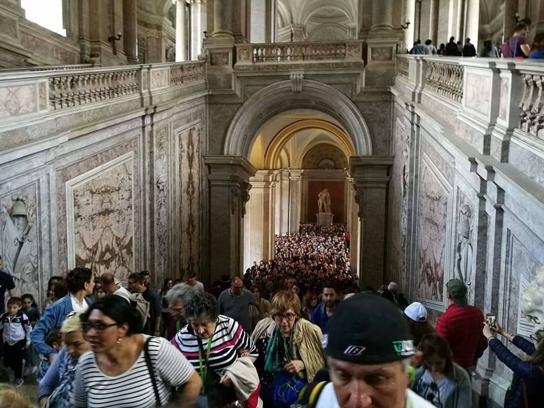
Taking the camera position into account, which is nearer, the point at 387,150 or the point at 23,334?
the point at 23,334

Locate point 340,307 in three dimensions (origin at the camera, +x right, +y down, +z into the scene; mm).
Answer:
(187, 282, 1469)

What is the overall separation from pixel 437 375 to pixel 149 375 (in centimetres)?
160

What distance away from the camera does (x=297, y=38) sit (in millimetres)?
31266

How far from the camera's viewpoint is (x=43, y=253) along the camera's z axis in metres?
6.84

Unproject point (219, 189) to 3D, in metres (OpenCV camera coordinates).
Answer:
(-1.48, -0.40, 15.20)

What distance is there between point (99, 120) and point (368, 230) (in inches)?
330

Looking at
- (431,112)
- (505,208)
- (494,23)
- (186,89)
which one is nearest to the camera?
(505,208)

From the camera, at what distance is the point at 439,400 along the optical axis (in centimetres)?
297

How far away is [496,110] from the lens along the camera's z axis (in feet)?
16.5

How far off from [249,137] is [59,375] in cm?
1302

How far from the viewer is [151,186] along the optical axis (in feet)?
35.9

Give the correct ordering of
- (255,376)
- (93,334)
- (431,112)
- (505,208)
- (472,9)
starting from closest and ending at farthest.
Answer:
1. (93,334)
2. (255,376)
3. (505,208)
4. (431,112)
5. (472,9)

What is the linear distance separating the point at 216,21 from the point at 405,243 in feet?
27.1

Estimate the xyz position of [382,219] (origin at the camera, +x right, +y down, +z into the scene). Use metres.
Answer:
(2.96, 0.40, 14.49)

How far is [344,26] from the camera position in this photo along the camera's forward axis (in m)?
36.9

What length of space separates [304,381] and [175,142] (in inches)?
372

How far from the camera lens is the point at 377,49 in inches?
551

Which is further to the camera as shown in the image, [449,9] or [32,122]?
[449,9]

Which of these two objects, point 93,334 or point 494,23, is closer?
point 93,334

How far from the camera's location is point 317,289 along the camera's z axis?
1048cm

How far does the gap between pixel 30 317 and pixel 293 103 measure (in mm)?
10822

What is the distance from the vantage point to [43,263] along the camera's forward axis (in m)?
6.82
